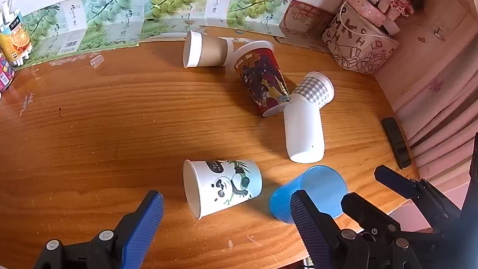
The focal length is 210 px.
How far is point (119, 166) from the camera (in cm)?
26.5
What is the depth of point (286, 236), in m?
0.27
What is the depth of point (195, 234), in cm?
24.9
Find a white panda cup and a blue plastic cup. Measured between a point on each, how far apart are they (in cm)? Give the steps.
White panda cup: pixel (214, 185), depth ≈ 21.8 cm
Blue plastic cup: pixel (323, 183), depth ≈ 21.1 cm
Gap across the image ≈ 12.4 cm
Depth gap = 21.8 - 21.1 = 0.7 cm
Distance = √(gap across the image² + depth gap²) = √(12.4² + 0.7²) = 12.4 cm
